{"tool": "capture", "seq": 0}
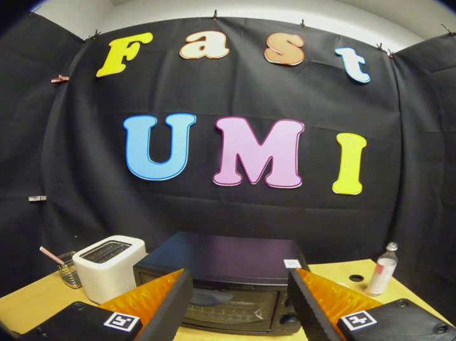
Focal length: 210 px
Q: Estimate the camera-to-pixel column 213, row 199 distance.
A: 820 millimetres
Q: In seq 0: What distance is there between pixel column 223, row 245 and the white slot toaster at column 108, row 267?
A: 267 millimetres
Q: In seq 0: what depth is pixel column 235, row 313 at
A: 289 millimetres
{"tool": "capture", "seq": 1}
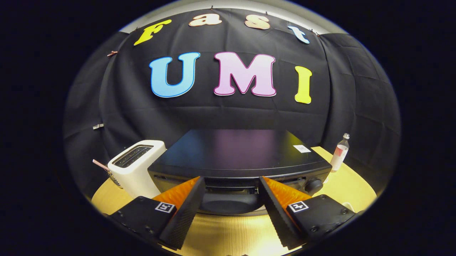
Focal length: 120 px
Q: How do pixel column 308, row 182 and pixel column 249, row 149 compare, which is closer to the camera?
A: pixel column 308, row 182
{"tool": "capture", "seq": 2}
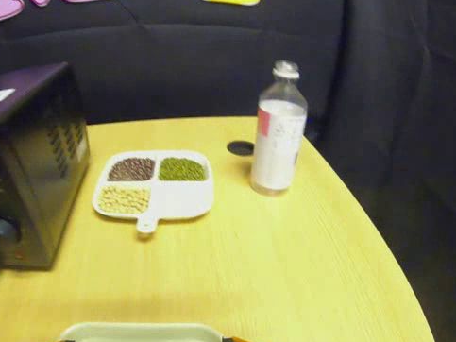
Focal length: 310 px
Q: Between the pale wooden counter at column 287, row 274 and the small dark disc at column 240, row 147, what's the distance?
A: 275 millimetres
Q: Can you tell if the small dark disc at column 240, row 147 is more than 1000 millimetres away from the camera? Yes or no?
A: no
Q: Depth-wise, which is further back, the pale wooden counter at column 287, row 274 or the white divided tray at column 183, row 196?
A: the white divided tray
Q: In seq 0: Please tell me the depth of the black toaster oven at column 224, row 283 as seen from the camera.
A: 281 millimetres
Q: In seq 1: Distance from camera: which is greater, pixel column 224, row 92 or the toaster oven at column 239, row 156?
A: pixel column 224, row 92
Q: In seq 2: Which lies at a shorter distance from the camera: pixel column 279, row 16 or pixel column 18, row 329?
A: pixel column 18, row 329
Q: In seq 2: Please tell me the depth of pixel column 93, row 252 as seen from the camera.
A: 302 millimetres
